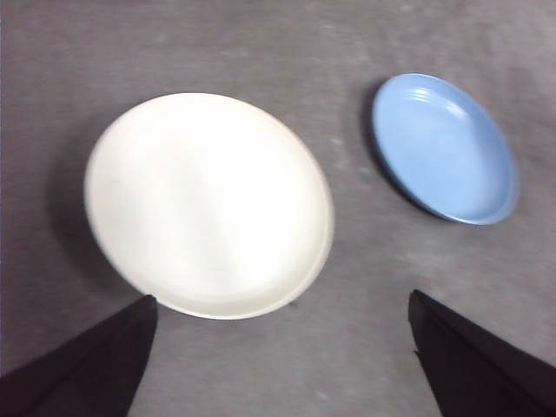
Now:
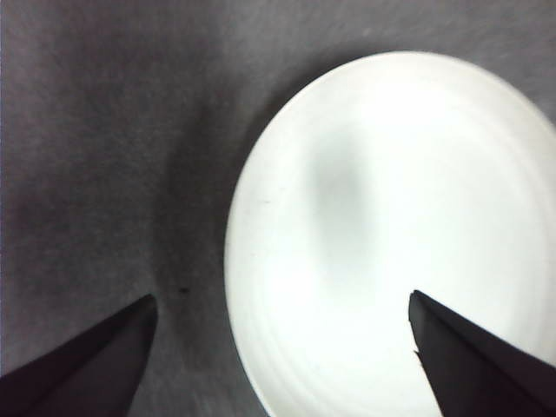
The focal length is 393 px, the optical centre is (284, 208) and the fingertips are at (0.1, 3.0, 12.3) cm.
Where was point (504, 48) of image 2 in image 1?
[258, 90]
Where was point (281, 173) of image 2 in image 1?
[123, 162]
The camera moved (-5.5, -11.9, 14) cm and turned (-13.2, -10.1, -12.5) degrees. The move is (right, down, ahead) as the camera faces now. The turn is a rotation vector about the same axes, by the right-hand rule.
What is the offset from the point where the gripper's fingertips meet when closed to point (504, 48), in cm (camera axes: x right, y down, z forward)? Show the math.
Same point in image 1: (258, 90)
Lens distortion: small
Corrected for the turn = (258, 90) rotated by (13.2, 10.1, 12.5) degrees = (368, -15)
Shift in x = 368 - 504 = -136 px
Pixels from centre = 368 - 284 = 84 px
Depth = (focal length * move right - pixels from centre * move ahead) / shift = (393 * (-5.5) - 84 * 14) / (-136) = (-2161.5 - 1176) / (-136) = -3337.5 / (-136) = 24.5 cm
Right of the camera ≈ 13.5 cm
Down from the camera ≈ -10.0 cm
From the fingertips = (right, down, depth) - fingertips = (13.5, -10.0, 24.5) - (0.1, 3.0, 12.3) = (13.4, -13.0, 12.2) cm
Would the fingertips close on that exact spot? no
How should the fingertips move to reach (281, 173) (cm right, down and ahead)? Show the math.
Same point in image 1: (123, 162)
Lens distortion: small
Corrected for the turn = (123, 162) rotated by (13.2, 10.1, 12.5) degrees = (215, 44)
Shift in y = 44 - 173 = -129 px
Pixels from centre = 44 - 208 = -164 px
Depth = (focal length * move down - pixels from centre * move ahead) / shift = (393 * (-11.9) - (-164) * 14) / (-129) = (-4676.7 - (-2296)) / (-129) = -2380.7 / (-129) = 18.5 cm
Right of the camera = (x - centre x) * depth / focal length = (281 - 284) * 18.5 / 393 = -0.1 cm
Down from the camera = (y - centre y) * depth / focal length = (173 - 208) * 18.5 / 393 = -1.6 cm
From the fingertips = (right, down, depth) - fingertips = (-0.1, -1.6, 18.5) - (0.1, 3.0, 12.3) = (-0.2, -4.6, 6.2) cm
Would the fingertips close on that exact spot? no
